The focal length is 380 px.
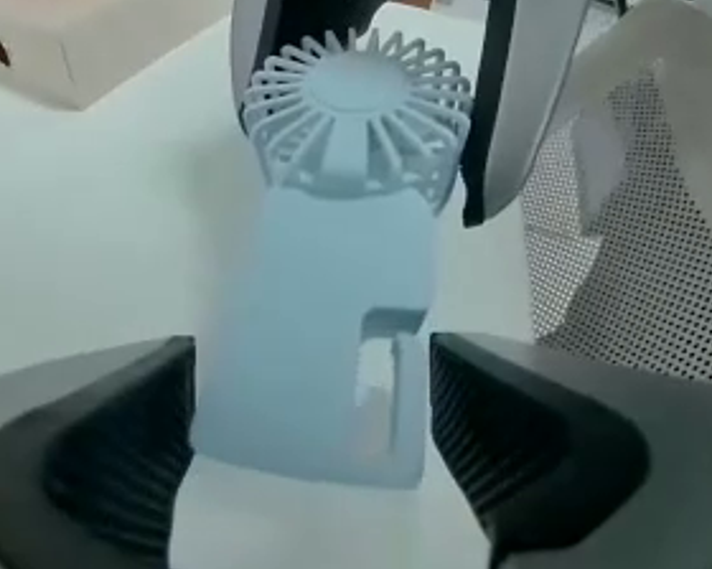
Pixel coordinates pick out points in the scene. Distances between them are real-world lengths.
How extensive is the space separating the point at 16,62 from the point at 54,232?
0.14 m

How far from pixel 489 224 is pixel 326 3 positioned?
0.14 meters

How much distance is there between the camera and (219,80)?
8.85 inches

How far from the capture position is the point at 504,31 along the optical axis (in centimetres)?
10.1

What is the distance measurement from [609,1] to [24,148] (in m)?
4.98

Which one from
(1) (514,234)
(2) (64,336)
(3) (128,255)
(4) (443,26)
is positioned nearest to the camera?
(2) (64,336)

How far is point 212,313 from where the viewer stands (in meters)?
0.15

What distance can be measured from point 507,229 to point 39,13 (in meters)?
0.30

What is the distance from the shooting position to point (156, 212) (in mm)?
170

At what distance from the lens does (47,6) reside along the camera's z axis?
0.485 feet

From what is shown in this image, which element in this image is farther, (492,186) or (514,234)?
(514,234)

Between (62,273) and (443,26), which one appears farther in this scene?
(443,26)

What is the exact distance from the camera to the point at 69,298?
0.470 feet

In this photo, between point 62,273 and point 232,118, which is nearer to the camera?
point 62,273

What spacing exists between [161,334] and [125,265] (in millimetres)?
38

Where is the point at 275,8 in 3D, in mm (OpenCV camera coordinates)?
(-28, -98, 111)

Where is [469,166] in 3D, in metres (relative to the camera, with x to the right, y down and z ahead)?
(0.038, -0.037, 0.122)

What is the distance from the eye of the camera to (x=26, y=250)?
0.480ft

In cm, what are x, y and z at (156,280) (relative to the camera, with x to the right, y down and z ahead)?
(-8.5, 0.2, 15.5)

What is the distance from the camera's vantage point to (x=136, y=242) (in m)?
0.16

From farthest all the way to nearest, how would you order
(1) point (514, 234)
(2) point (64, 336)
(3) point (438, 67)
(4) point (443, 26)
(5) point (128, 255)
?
(4) point (443, 26), (1) point (514, 234), (5) point (128, 255), (2) point (64, 336), (3) point (438, 67)

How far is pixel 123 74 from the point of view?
0.20 m

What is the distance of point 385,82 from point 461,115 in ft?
0.09
